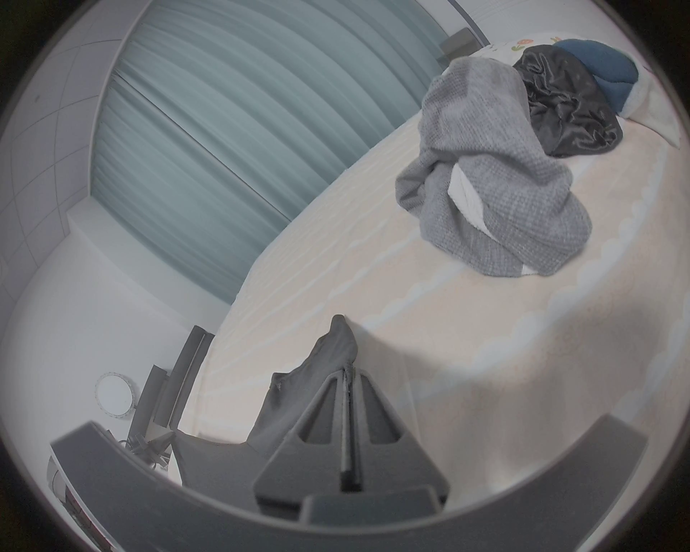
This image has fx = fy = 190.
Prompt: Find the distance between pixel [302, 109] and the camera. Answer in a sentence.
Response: Pixel [302, 109] sits about 882 mm away.

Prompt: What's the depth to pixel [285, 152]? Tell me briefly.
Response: Roughly 1068 mm from the viewpoint.

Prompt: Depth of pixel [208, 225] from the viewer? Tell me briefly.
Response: About 1445 mm.

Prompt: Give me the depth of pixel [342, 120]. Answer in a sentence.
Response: It's 936 mm away.

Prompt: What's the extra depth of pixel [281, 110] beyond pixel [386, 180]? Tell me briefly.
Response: About 499 mm.

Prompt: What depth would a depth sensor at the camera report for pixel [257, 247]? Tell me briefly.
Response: Looks like 1610 mm.

